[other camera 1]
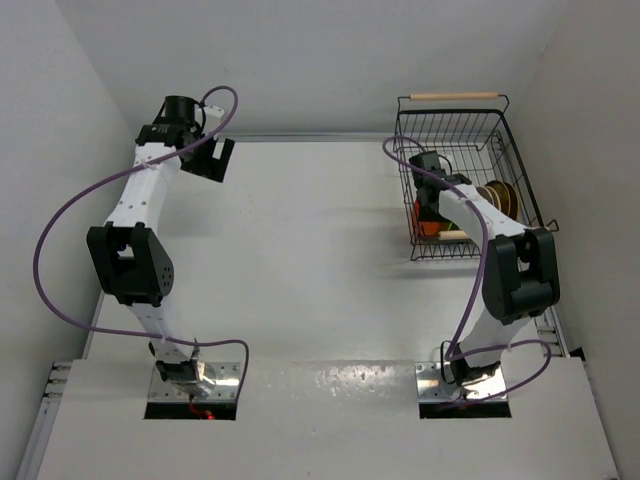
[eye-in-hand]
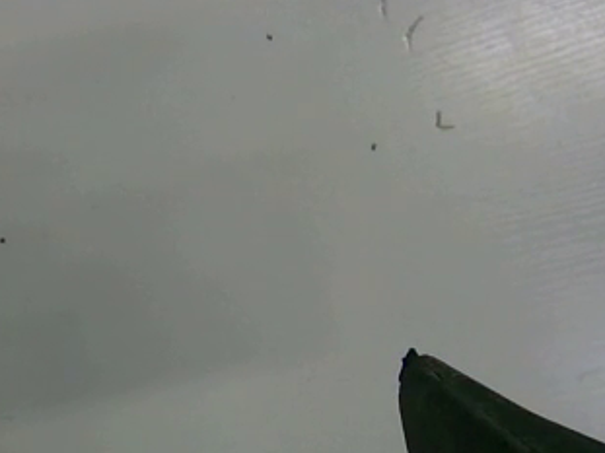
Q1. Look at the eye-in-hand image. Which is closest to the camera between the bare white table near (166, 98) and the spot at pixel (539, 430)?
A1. spot at pixel (539, 430)

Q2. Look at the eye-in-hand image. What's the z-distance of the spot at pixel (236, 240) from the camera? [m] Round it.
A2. 0.34

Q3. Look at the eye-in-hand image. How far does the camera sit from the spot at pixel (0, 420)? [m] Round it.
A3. 0.36

